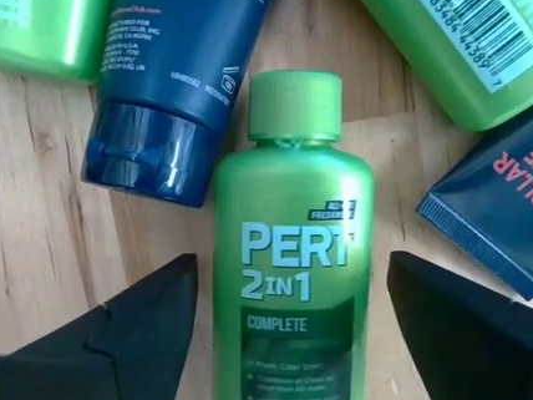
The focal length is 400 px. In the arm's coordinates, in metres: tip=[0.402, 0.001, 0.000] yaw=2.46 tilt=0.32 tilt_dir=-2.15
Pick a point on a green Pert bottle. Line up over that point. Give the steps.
Green Pert bottle: pixel (294, 186)
Where the gripper would land: (300, 265)
Offset right in the picture ~ -0.003 m
Offset up in the picture ~ 0.022 m
Picture right, in the arm's axes = (cos(yaw), sin(yaw)) = (cos(2.46), sin(2.46)) = (-0.777, 0.630)
Picture up, in the arm's axes = (-sin(yaw), cos(yaw)) = (-0.630, -0.777)
Move = offset right * picture right + offset up * picture up = -0.003 * (-0.777, 0.630) + 0.022 * (-0.630, -0.777) = (-0.012, -0.019) m
New position = tip + move = (0.402, 0.001) + (-0.012, -0.019) = (0.390, -0.018) m
Length of the move = sqrt((-0.012)**2 + (-0.019)**2) = 0.022 m
Already lined up (within 0.02 m)? 0.022 >= 0.02, so no
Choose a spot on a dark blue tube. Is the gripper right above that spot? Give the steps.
Dark blue tube: pixel (188, 15)
Where the gripper would land: (300, 265)
Offset right in the picture ~ -0.025 m
Offset up in the picture ~ 0.058 m
Picture right, in the arm's axes = (cos(yaw), sin(yaw)) = (cos(2.46), sin(2.46)) = (-0.777, 0.630)
Picture up, in the arm's axes = (-sin(yaw), cos(yaw)) = (-0.630, -0.777)
Move = offset right * picture right + offset up * picture up = -0.025 * (-0.777, 0.630) + 0.058 * (-0.630, -0.777) = (-0.017, -0.061) m
New position = tip + move = (0.402, 0.001) + (-0.017, -0.061) = (0.385, -0.060) m
Length of the move = sqrt((-0.017)**2 + (-0.061)**2) = 0.063 m
Lined up (within 0.02 m)? 0.063 >= 0.02, so no
